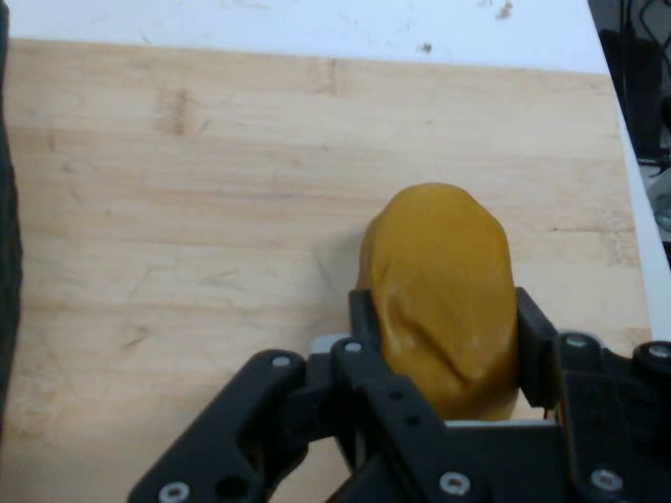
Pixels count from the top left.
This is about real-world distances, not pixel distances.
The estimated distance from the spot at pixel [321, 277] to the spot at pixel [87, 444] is 9.2cm.
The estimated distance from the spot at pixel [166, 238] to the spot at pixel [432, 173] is 10.4cm.
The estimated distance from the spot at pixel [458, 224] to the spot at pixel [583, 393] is 8.4cm.
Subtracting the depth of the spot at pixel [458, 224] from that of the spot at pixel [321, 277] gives 3.1cm.
